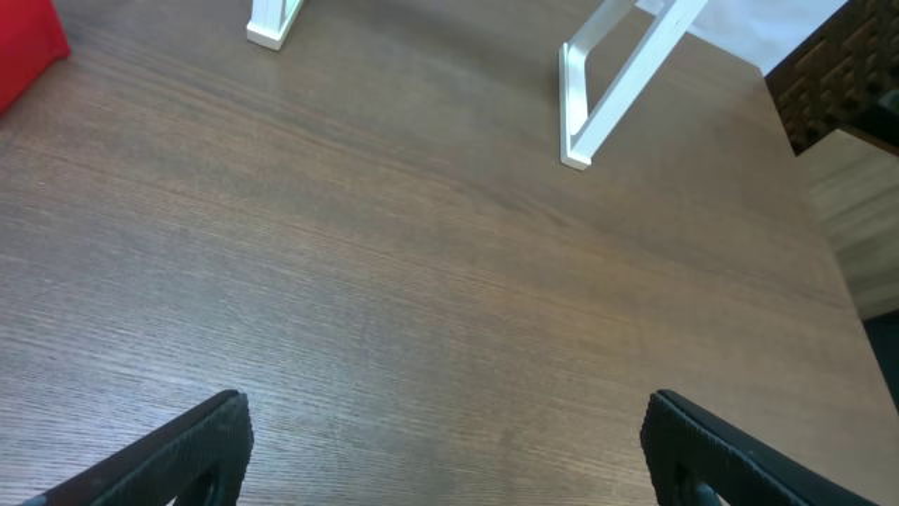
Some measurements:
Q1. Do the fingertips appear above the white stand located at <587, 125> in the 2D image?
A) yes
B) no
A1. B

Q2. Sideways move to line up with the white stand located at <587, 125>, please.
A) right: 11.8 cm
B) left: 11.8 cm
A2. A

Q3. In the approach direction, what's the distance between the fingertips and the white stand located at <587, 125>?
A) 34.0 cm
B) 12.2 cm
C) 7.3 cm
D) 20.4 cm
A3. A

